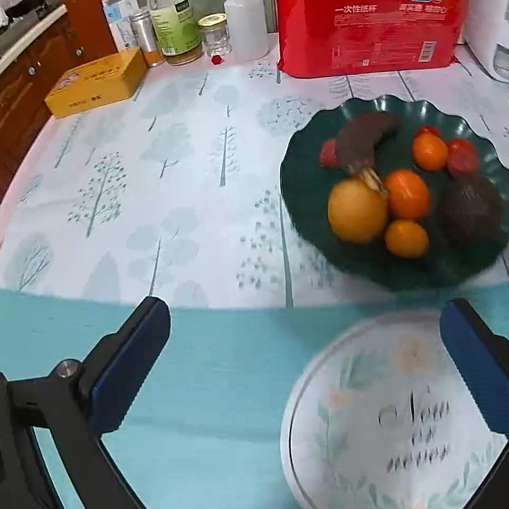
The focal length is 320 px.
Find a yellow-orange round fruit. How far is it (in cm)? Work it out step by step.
Position in the image: (356, 210)
Opposite edges: (356, 243), (358, 178)
Span in the image = √((358 - 356)² + (243 - 178)²) = 65 px
Physical span ≈ 5.3 cm
Distance from the camera = focal length · physical span / span in the image = 320 · 5.3 / 65 = 26.1 cm
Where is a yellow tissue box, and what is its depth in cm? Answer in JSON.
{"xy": [109, 80], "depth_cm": 41.9}
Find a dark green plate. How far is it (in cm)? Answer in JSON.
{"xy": [307, 184], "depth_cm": 31.1}
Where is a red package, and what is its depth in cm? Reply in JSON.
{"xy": [356, 30], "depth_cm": 37.1}
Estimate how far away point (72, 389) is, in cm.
5.6
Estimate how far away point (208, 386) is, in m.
0.219
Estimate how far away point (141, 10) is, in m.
0.430
